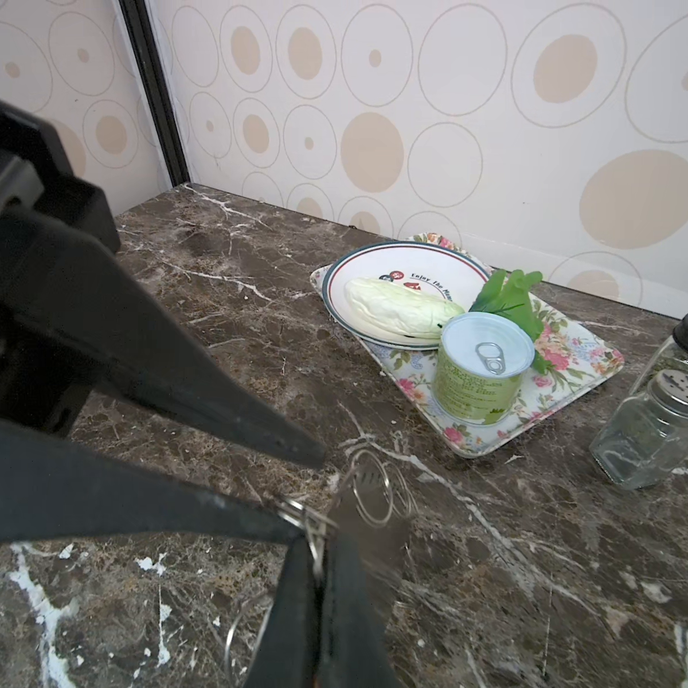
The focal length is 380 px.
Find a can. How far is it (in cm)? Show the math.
Location: (488, 352)
Edge pixels: (455, 417), (500, 316)
Size in the image = sqrt((500 - 455)**2 + (417 - 316)**2) = 111 px
Real size ~ 9.2 cm
Depth = focal length * real size / size in the image = 380 * 9.2 / 111 = 31.5 cm
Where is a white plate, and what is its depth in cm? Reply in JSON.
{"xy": [430, 268], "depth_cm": 49.7}
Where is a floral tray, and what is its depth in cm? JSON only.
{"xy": [587, 362], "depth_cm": 39.0}
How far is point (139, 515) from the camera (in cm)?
7.7
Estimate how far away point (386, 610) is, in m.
0.248
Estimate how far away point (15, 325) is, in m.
0.078
